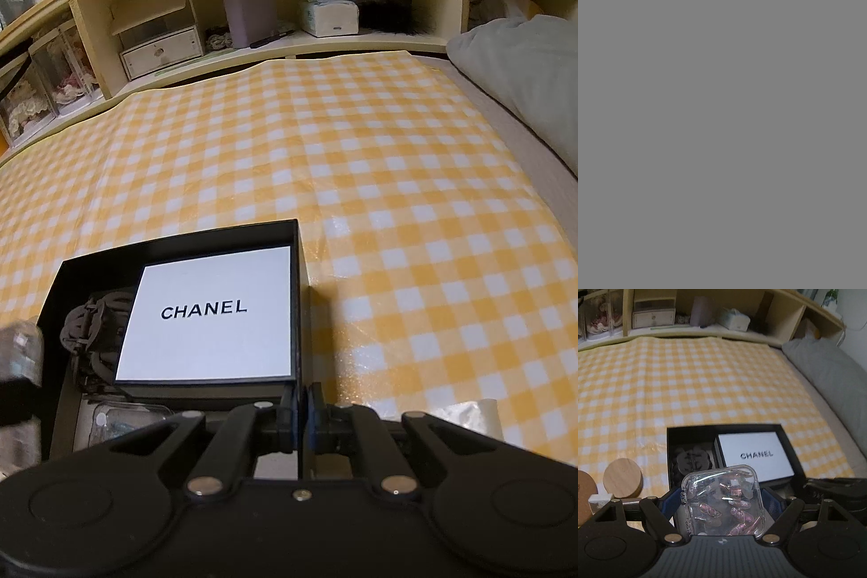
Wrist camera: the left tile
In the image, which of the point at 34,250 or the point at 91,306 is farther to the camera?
the point at 34,250

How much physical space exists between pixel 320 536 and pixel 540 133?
1.600 ft

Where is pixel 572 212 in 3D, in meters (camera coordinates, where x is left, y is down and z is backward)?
(-0.306, -0.091, -0.254)

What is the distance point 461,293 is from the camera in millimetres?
222

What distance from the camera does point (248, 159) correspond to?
0.342 m

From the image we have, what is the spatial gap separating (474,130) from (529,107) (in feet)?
0.345

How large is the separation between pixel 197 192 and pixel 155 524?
1.075 ft

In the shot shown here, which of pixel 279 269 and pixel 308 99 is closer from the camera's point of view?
pixel 279 269

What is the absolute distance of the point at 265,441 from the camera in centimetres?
8.6

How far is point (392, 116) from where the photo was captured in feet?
1.168

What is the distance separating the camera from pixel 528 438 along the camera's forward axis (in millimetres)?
153

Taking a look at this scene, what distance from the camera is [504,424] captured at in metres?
0.163

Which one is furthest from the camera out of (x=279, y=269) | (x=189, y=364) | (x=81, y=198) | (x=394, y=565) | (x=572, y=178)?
(x=81, y=198)

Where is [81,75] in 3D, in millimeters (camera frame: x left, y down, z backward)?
(436, -451, -479)

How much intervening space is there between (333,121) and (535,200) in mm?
247

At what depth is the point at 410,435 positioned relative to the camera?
76 millimetres

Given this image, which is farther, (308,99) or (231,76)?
(231,76)

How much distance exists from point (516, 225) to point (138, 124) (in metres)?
0.521

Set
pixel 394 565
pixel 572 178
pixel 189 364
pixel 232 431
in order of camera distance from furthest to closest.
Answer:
pixel 572 178 > pixel 189 364 > pixel 232 431 > pixel 394 565

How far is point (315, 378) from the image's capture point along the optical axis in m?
0.205

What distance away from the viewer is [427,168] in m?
0.299

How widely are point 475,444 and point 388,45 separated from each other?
0.658 metres

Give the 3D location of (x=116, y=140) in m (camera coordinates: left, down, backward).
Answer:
(0.261, -0.227, -0.412)
